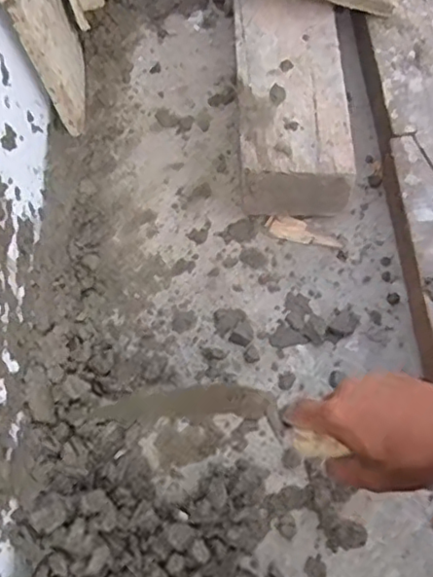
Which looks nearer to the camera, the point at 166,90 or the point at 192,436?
the point at 192,436

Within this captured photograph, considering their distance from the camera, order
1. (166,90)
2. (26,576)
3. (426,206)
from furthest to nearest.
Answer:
1. (166,90)
2. (426,206)
3. (26,576)

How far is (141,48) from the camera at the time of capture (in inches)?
34.18

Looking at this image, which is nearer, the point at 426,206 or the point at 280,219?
the point at 426,206

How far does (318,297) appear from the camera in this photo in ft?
2.272

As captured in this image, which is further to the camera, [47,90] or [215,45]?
[215,45]

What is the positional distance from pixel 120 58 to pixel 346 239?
1.360 ft

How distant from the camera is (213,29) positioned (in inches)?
34.53

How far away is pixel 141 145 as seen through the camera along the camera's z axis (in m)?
0.808

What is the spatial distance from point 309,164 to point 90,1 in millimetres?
356

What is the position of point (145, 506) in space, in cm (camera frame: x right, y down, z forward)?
(-6.7, 20.6, 60.6)

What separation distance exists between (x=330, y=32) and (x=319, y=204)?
21.4 cm

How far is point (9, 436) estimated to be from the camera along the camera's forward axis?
56.6 centimetres

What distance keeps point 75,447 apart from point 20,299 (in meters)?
0.158

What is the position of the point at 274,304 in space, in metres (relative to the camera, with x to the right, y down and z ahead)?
(0.066, 0.017, 0.697)

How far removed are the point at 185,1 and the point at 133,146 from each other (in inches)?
10.15

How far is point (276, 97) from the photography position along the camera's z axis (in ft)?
2.273

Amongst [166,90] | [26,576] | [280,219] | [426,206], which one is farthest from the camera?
[166,90]

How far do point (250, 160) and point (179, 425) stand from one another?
0.287 m

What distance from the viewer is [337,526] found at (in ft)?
1.949

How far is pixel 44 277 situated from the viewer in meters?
0.687

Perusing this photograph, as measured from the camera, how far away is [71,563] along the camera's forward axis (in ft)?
1.934

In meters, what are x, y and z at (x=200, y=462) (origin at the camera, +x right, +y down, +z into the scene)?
(-0.015, 0.175, 0.636)
